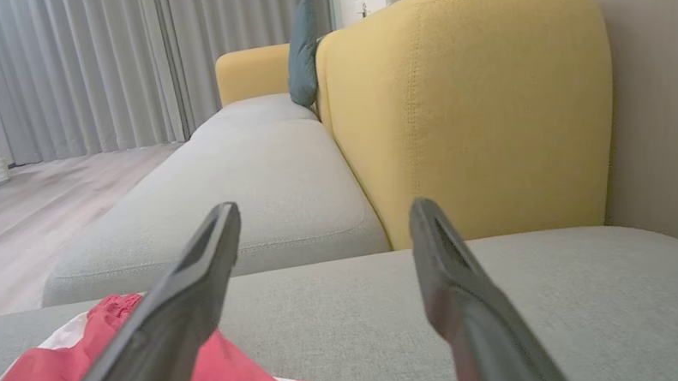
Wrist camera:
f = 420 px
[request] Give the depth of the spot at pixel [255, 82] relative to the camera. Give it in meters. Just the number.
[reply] 2.795
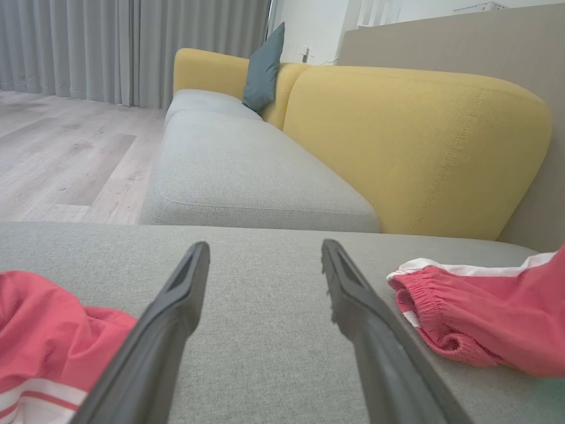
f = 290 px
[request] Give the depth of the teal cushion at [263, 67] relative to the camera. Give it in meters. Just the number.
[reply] 1.751
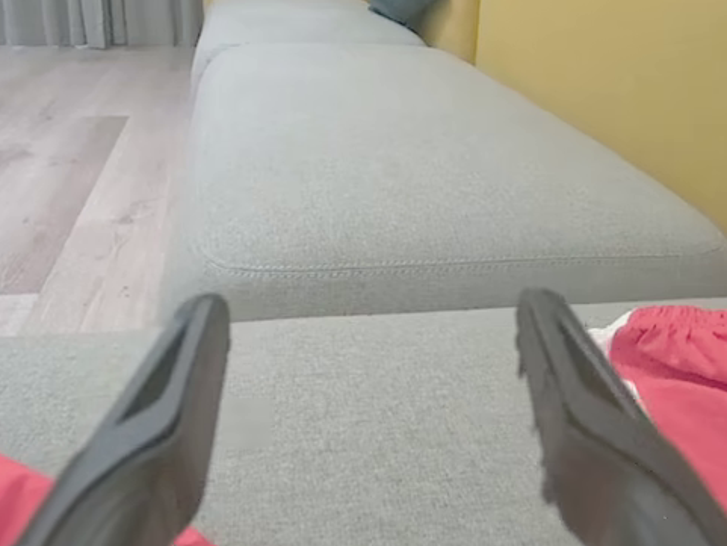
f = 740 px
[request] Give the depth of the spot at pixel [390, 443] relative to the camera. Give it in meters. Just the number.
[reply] 0.351
